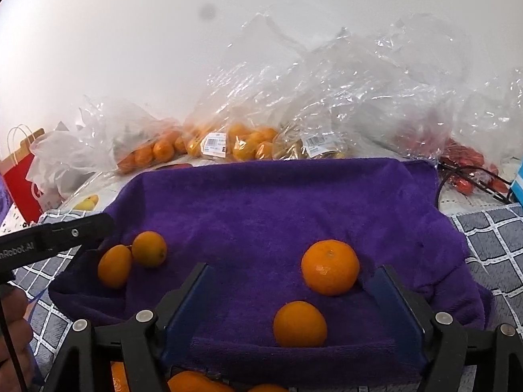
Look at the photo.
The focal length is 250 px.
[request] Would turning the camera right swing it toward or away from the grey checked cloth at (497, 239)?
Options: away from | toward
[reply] toward
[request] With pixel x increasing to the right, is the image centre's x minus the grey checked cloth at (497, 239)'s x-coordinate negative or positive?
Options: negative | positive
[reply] negative
